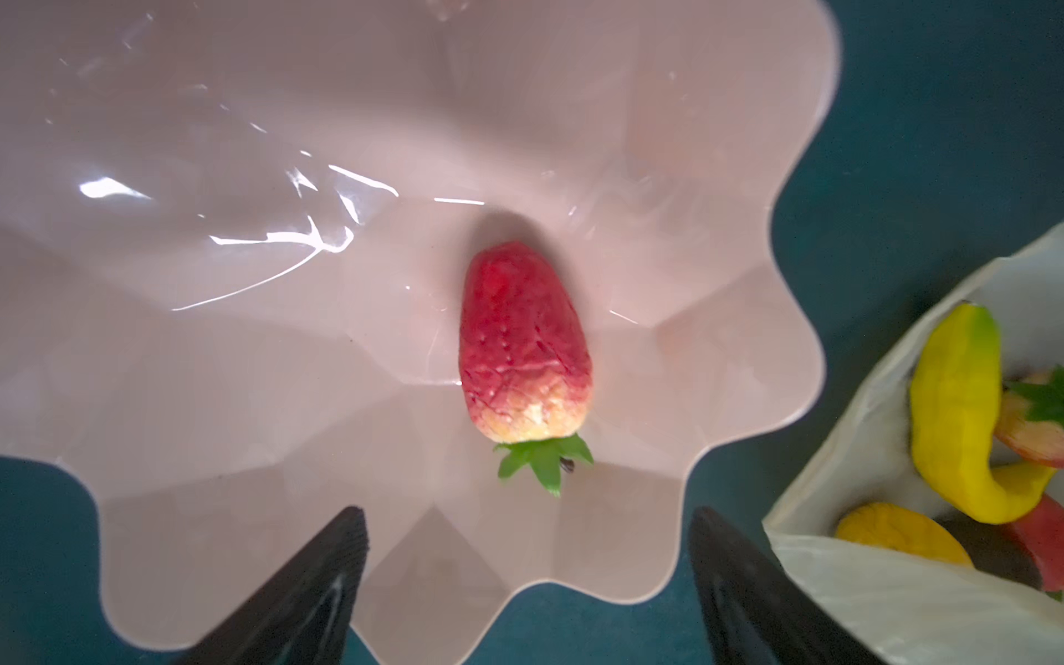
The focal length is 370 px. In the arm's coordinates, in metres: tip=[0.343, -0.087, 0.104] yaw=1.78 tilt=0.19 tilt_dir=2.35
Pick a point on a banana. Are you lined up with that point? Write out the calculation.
Banana: at (956, 414)
Going straight down, the gripper lands at: (508, 429)
Gap right in the image ≈ 0.250 m
Gap up in the image ≈ -0.036 m (measured parallel to the ground, though from here the point appears above the landing spot)
Image right, in the arm's axes = (cos(yaw), sin(yaw)) = (cos(1.78), sin(1.78)) = (-0.208, 0.978)
Image up, in the arm's axes = (-sin(yaw), cos(yaw)) = (-0.978, -0.208)
Move = gap right · image right + gap up · image up = 0.250 · (-0.208, 0.978) + (-0.036) · (-0.978, -0.208) = (-0.017, 0.252) m
New position = tip + move = (0.343, -0.087) + (-0.017, 0.252) = (0.326, 0.165) m
Distance to move = √((-0.017)² + 0.252²) = 0.253 m
Lined up (within 0.02 m)? 0.253 ≥ 0.02, so no
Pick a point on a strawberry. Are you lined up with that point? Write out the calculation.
Strawberry: at (524, 345)
Going straight down, the gripper lands at: (508, 429)
Gap right in the image ≈ 0.007 m
Gap up in the image ≈ 0.028 m
Image right, in the arm's axes = (cos(yaw), sin(yaw)) = (cos(1.78), sin(1.78)) = (-0.208, 0.978)
Image up, in the arm's axes = (-sin(yaw), cos(yaw)) = (-0.978, -0.208)
Move = gap right · image right + gap up · image up = 0.007 · (-0.208, 0.978) + 0.028 · (-0.978, -0.208) = (-0.029, 0.001) m
New position = tip + move = (0.343, -0.087) + (-0.029, 0.001) = (0.314, -0.086) m
Distance to move = √((-0.029)² + 0.001²) = 0.029 m
Lined up (within 0.02 m)? 0.029 ≥ 0.02, so no
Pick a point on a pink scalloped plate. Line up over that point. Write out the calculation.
Pink scalloped plate: at (230, 374)
Going straight down, the gripper lands at: (508, 429)
Gap right in the image ≈ -0.101 m
Gap up in the image ≈ 0.016 m
Image right, in the arm's axes = (cos(yaw), sin(yaw)) = (cos(1.78), sin(1.78)) = (-0.208, 0.978)
Image up, in the arm's axes = (-sin(yaw), cos(yaw)) = (-0.978, -0.208)
Move = gap right · image right + gap up · image up = -0.101 · (-0.208, 0.978) + 0.016 · (-0.978, -0.208) = (0.005, -0.102) m
New position = tip + move = (0.343, -0.087) + (0.005, -0.102) = (0.348, -0.189) m
Distance to move = √(0.005² + (-0.102)²) = 0.102 m
Lined up before the move (within 0.02 m)? 0.102 ≥ 0.02, so no
